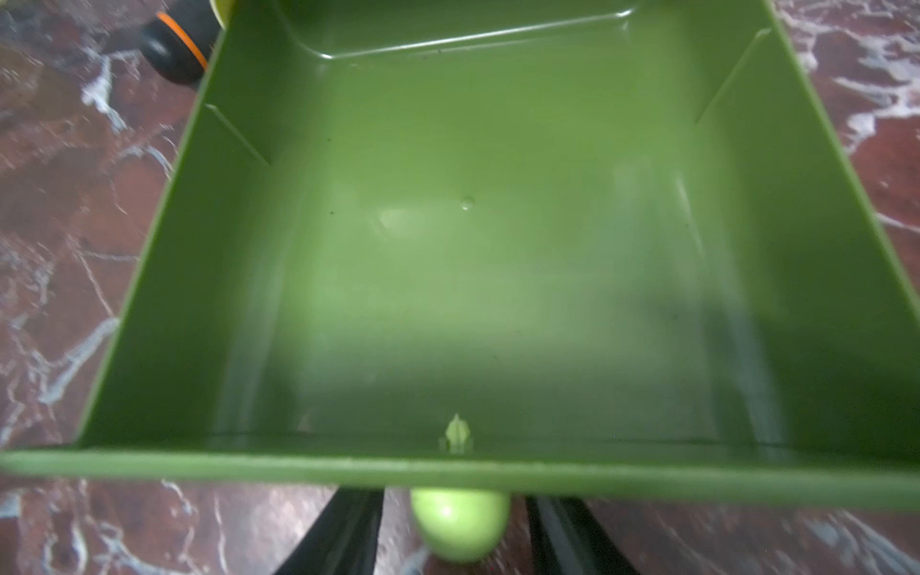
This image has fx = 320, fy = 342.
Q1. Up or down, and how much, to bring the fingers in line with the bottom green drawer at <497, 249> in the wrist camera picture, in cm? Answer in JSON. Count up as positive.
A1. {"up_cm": 4.1}

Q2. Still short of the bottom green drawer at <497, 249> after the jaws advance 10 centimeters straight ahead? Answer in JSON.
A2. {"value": false}

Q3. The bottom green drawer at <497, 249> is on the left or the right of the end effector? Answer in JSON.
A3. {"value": "right"}

